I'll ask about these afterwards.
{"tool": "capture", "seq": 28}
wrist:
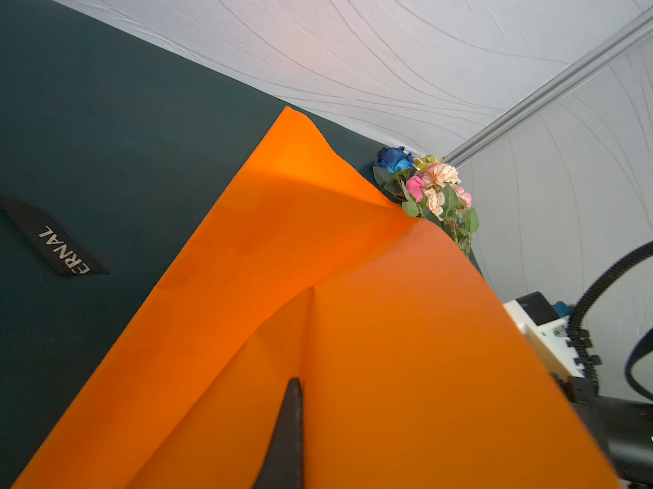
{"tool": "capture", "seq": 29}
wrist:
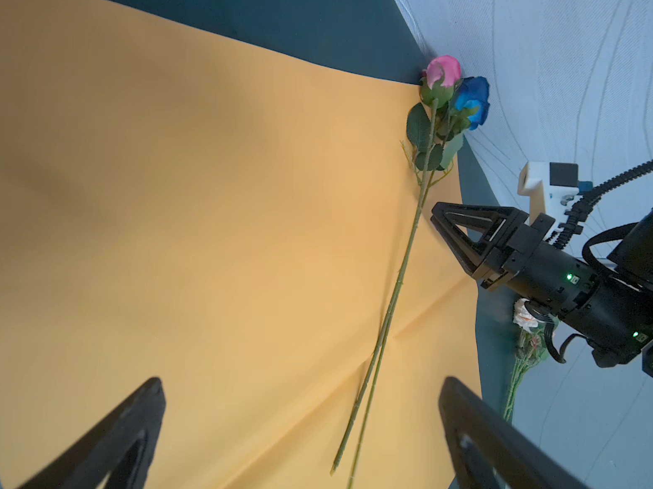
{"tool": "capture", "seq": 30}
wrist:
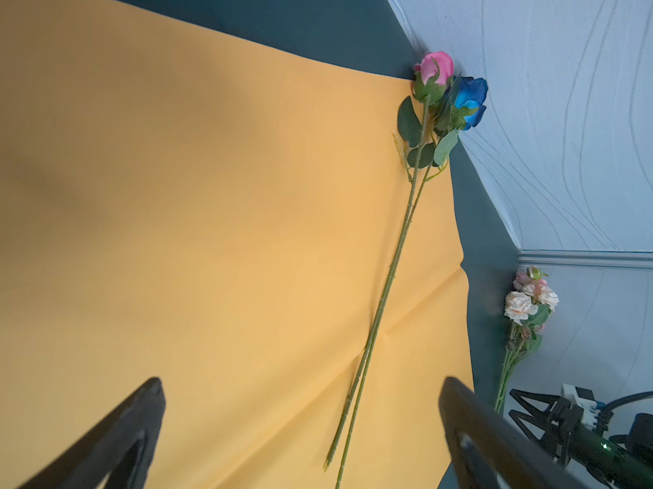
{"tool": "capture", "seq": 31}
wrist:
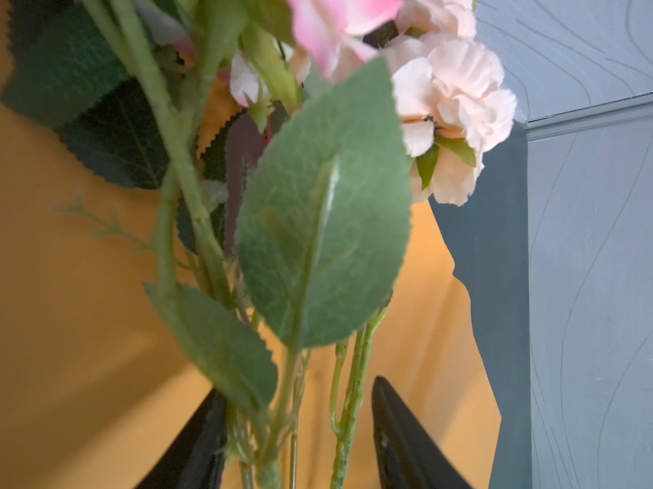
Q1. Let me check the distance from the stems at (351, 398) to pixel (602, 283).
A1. ~57.3 centimetres

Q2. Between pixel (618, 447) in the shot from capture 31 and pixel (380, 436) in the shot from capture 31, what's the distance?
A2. ~71.6 centimetres

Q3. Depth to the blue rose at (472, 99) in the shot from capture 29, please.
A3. ~35.5 centimetres

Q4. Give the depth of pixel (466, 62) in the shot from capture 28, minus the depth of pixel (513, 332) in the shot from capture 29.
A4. -16.0 centimetres

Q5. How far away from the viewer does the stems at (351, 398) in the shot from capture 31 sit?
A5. ~16.6 centimetres

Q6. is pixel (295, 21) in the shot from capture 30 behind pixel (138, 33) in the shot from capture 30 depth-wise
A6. Yes

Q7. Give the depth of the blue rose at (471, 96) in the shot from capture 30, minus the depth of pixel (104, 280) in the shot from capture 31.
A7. 30.2 centimetres

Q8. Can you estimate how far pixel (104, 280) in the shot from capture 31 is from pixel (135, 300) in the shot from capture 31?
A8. ~1.1 centimetres

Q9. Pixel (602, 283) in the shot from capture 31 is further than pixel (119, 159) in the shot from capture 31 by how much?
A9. ~43.9 centimetres

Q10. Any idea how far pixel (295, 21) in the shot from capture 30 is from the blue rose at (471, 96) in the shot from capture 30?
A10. ~25.9 centimetres

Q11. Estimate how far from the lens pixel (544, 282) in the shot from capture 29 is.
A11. ~29.2 centimetres

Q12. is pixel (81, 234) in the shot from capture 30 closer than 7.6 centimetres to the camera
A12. No

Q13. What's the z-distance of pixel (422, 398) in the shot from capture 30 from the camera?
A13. ~40.9 centimetres

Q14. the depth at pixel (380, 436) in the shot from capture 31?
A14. ~8.8 centimetres

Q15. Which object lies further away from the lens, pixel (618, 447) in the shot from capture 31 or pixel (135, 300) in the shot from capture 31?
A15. Pixel (618, 447) in the shot from capture 31

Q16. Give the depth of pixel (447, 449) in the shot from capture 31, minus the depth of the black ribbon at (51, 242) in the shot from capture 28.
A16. 7.0 centimetres

